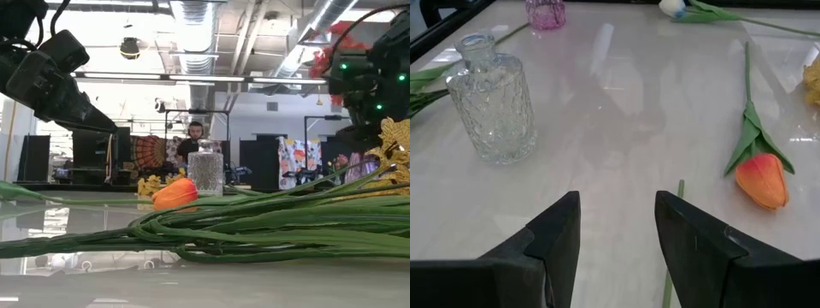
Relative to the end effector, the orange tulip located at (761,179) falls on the right.
